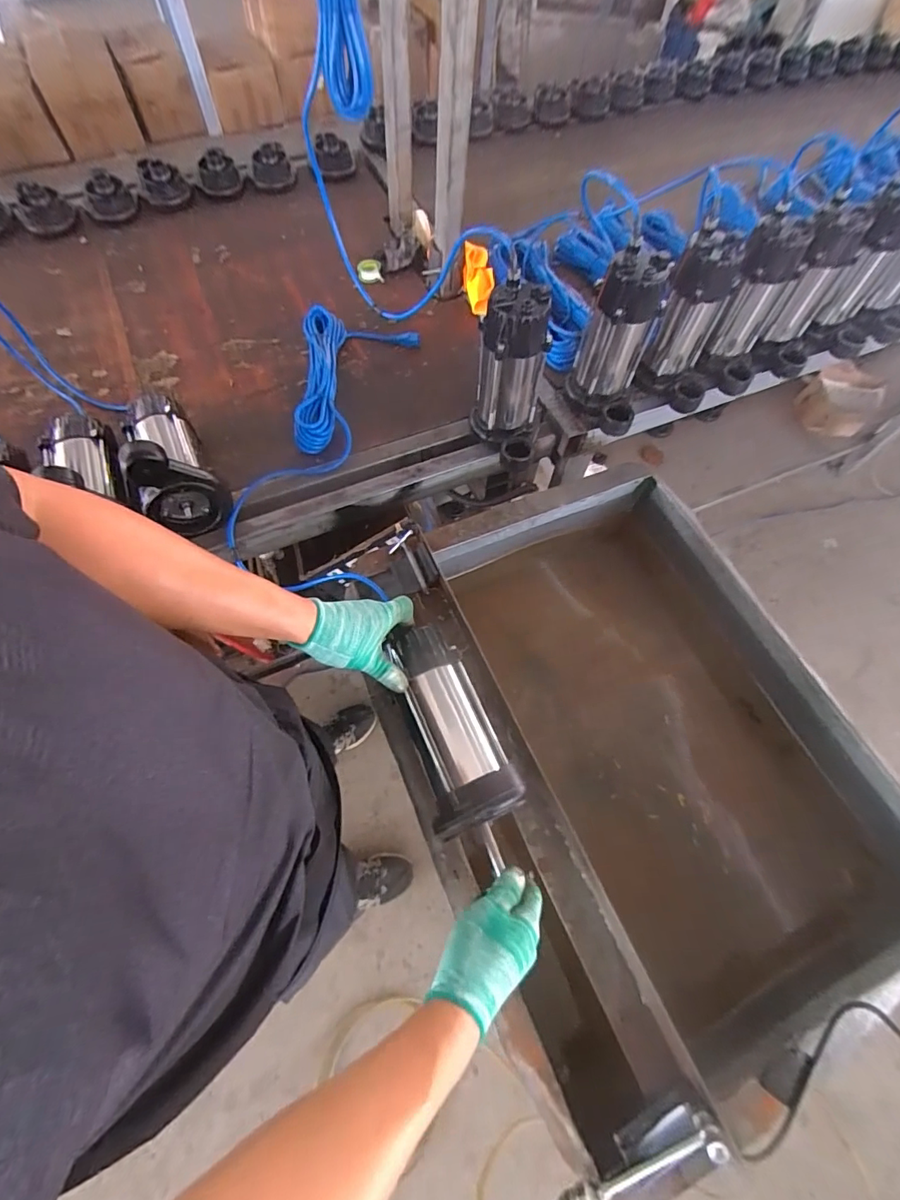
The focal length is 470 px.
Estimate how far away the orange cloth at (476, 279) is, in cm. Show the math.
Edge pixels: (478, 243), (478, 317)
Physical size ≈ 15.7 cm
Apparent size = 317 − 243 = 74 px
Depth = focal length × physical size / apparent size = 470 × 15.7 / 74 = 99.7 cm
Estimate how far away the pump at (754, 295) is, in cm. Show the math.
Edge pixels: (791, 215), (718, 387)
Physical size ≈ 32.4 cm
Apparent size = √((791 − 718)² + (387 − 215)²) = 187 px
Depth = focal length × physical size / apparent size = 470 × 32.4 / 187 = 81.4 cm
